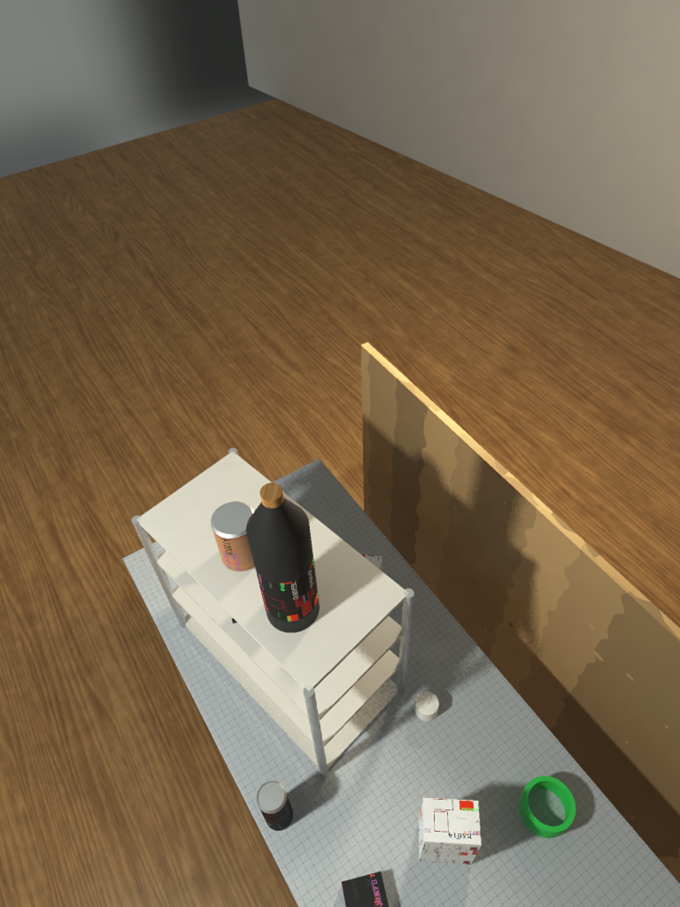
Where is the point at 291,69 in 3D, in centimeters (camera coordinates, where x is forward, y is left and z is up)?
(489.6, 35.4, 281.9)

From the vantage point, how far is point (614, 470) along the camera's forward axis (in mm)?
2617

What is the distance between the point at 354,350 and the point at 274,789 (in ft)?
7.438

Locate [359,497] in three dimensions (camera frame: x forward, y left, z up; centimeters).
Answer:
(257.8, -7.7, -17.0)

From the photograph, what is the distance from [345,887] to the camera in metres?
1.165

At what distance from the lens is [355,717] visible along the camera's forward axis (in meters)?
1.377

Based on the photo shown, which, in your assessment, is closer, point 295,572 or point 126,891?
point 295,572

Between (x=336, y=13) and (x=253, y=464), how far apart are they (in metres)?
3.295

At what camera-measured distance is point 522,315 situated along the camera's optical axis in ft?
10.779

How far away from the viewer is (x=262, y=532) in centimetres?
89.0

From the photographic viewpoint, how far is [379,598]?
3.628 feet

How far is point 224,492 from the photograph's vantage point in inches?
49.85

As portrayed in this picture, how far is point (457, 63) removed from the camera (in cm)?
378.8

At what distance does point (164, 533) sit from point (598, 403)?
7.274ft

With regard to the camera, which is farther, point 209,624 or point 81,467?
point 81,467

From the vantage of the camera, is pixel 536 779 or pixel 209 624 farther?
pixel 209 624

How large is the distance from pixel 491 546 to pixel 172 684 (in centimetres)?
116.6
